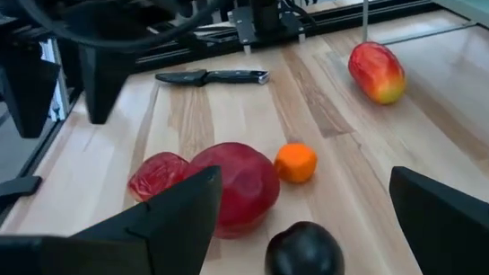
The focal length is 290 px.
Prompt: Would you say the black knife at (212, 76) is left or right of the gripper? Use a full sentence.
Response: To grasp the black knife at (212, 76), the jaws have to slide left.

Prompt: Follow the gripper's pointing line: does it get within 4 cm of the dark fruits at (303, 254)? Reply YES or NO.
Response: NO

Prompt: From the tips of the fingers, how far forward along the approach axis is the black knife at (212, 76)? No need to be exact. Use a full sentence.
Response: The black knife at (212, 76) lies ahead of the gripper tips, along the gripper axis, by 38 cm.

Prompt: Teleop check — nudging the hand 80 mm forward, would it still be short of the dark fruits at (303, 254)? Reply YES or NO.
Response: NO

